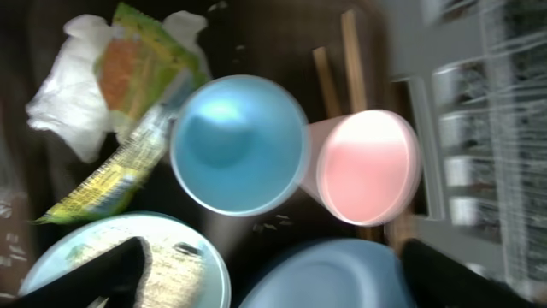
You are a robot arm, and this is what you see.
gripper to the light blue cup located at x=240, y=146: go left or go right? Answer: left
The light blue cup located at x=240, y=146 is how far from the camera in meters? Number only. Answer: 0.219
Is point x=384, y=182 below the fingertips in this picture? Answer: no
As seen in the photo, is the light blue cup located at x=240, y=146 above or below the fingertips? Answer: above
